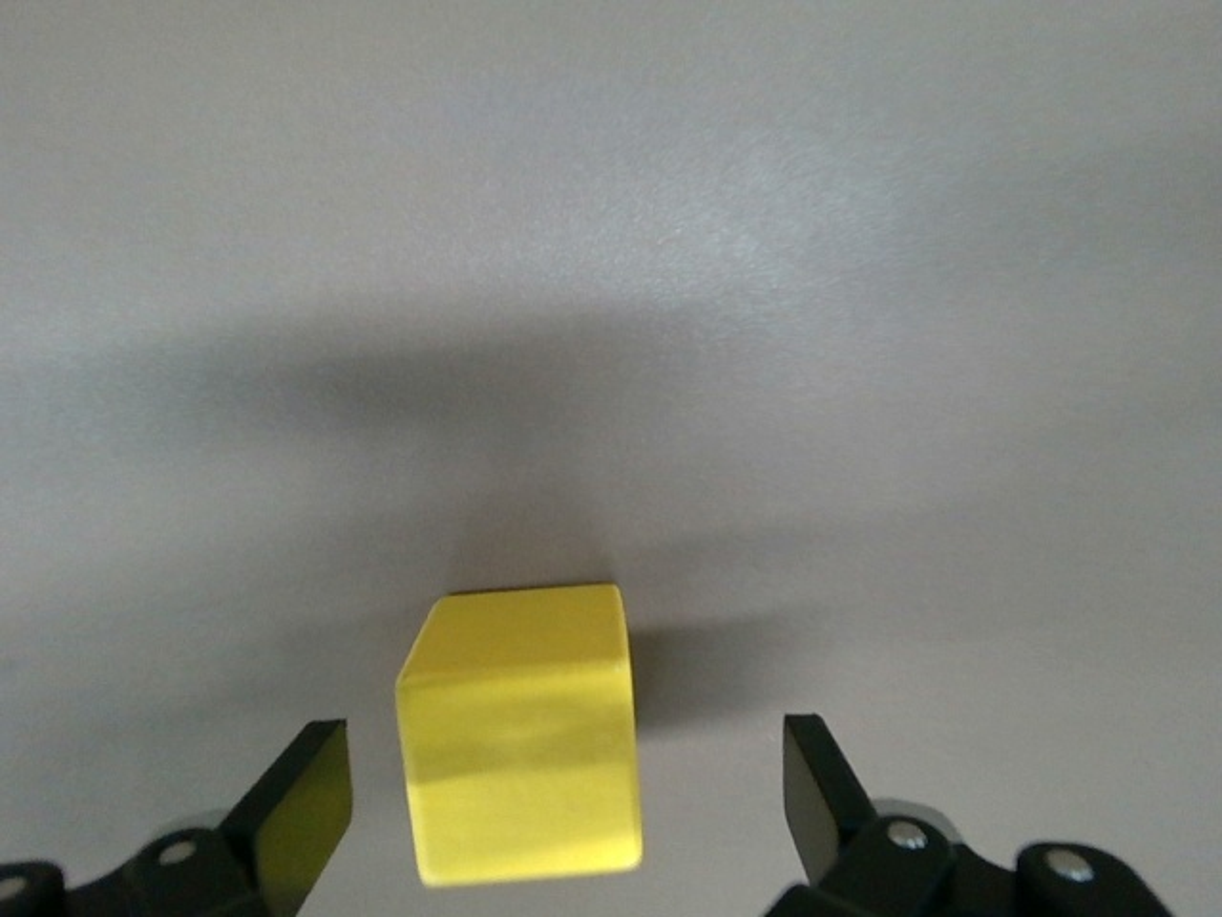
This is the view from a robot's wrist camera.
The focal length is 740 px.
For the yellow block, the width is 4.9cm.
